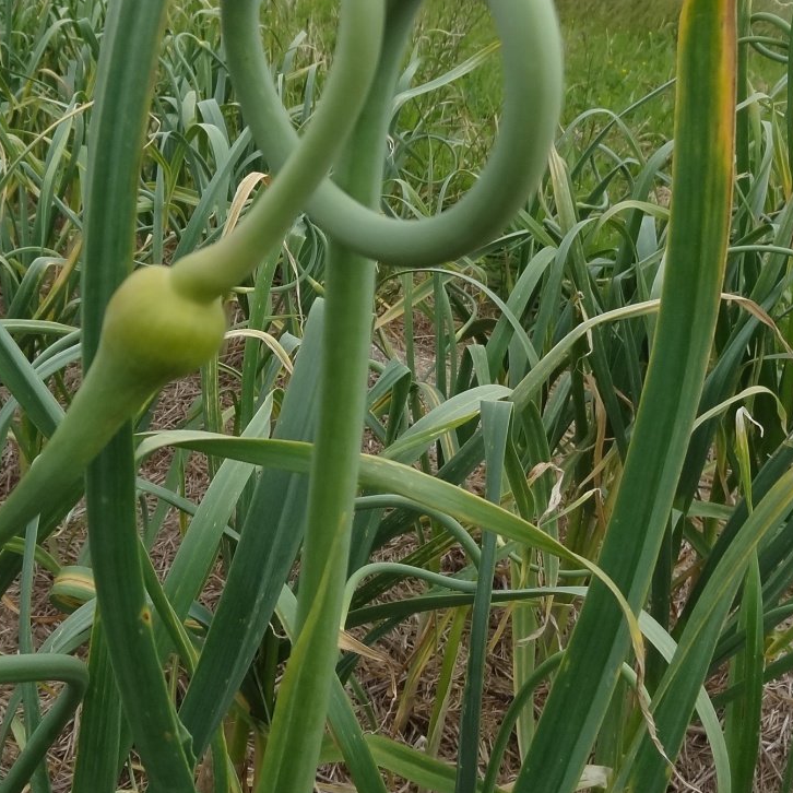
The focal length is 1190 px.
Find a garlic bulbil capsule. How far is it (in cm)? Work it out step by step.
Pixel: (162, 328)
Edge pixels: (105, 316), (223, 339)
Size in the image = sqrt((223 - 105)^2 + (339 - 316)^2) = 120 px
Real size: about 2.1 cm
Depth = focal length * real size / size in the image = 1190 * 2.1 / 120 = 20.8 cm
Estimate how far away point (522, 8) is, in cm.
18.6
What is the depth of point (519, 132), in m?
0.18
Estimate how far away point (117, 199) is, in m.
0.26
